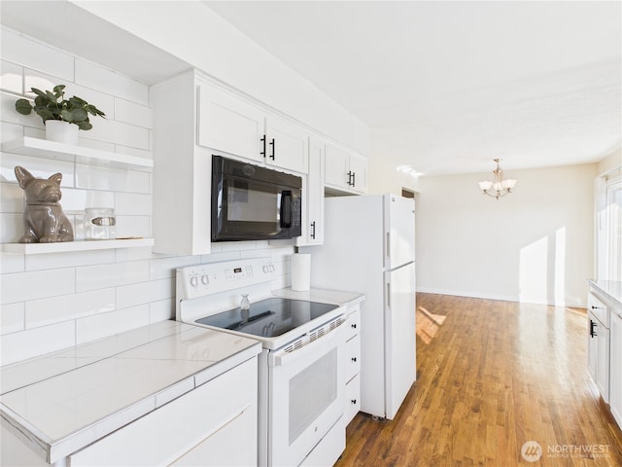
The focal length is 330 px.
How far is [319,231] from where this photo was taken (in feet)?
8.13

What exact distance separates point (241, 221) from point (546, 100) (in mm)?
2647

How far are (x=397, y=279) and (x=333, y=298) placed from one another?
537mm

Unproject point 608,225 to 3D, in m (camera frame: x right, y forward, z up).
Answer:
(4.29, 4.81, 0.12)

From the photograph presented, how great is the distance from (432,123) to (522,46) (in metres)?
1.40

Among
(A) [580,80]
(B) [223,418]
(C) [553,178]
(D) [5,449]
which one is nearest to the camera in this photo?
(D) [5,449]

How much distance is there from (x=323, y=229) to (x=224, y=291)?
926 millimetres

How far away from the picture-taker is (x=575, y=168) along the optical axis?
5.51 meters

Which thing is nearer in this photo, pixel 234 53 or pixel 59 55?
pixel 59 55

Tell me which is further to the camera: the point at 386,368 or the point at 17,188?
the point at 386,368

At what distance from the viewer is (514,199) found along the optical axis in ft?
19.6

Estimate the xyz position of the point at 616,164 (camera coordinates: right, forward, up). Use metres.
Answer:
(4.08, 4.46, 0.91)

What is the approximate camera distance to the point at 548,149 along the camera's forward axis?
14.5 feet

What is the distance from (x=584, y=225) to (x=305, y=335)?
233 inches

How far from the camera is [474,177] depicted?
20.6 ft

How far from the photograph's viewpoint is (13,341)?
3.95ft

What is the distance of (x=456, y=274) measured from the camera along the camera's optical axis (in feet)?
21.3

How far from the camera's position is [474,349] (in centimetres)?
370

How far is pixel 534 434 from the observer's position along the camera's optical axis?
2.22m

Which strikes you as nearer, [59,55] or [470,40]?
[59,55]

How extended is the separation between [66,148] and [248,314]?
3.79ft

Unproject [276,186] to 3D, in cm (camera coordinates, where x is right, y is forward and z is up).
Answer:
(-21, 200, 28)

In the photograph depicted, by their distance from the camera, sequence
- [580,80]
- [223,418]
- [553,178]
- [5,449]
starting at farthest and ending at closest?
[553,178], [580,80], [223,418], [5,449]
